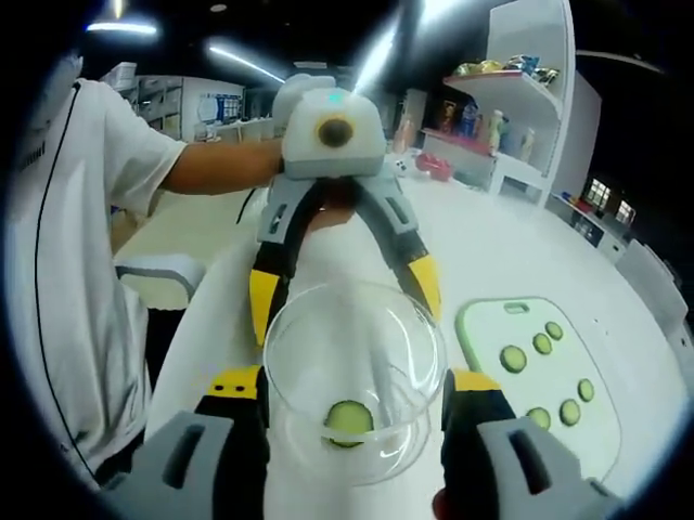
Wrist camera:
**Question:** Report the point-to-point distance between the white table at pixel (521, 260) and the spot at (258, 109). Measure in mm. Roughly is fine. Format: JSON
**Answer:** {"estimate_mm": 7263}

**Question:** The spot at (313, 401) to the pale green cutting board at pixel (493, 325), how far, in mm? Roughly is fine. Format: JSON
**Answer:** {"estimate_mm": 195}

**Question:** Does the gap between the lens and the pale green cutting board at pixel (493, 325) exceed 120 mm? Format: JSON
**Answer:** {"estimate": true}

